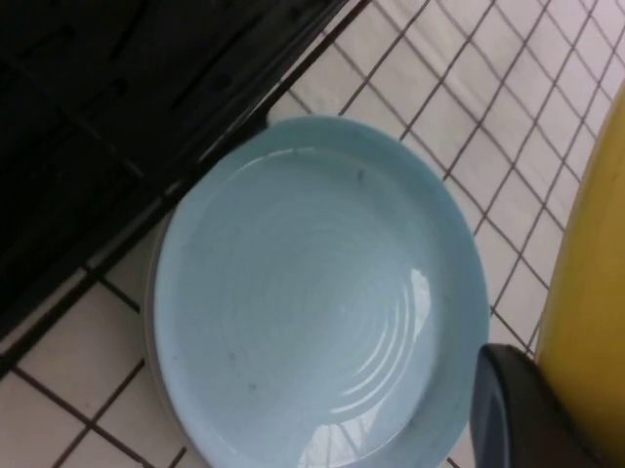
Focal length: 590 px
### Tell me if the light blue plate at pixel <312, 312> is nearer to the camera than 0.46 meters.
Yes.

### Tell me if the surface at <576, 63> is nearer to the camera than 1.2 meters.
Yes.

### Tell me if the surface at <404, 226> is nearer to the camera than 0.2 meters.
No.

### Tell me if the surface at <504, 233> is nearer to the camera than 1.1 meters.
Yes.

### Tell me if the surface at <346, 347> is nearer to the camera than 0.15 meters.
No.

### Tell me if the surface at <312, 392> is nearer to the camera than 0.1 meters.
No.

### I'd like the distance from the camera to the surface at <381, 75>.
0.43 meters.

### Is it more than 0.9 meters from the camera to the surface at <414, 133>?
No.

